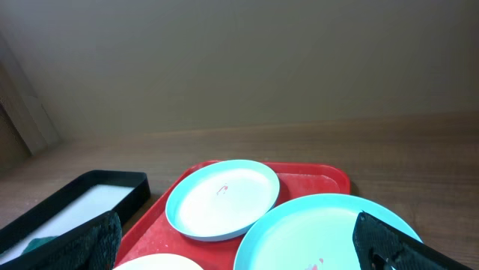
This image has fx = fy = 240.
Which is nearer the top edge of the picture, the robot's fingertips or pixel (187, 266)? The robot's fingertips.
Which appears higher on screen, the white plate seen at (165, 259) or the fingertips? The fingertips.
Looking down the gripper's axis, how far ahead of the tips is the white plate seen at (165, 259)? 5.2in.
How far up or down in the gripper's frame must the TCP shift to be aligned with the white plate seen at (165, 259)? Down by 7.4in.
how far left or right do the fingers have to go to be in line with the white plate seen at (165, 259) Left by 3.5in.
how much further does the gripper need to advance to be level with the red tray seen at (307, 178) 10.7in.
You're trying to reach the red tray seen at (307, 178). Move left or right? Right.
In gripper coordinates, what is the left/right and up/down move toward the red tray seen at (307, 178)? Right by 4.6in; down by 6.6in.
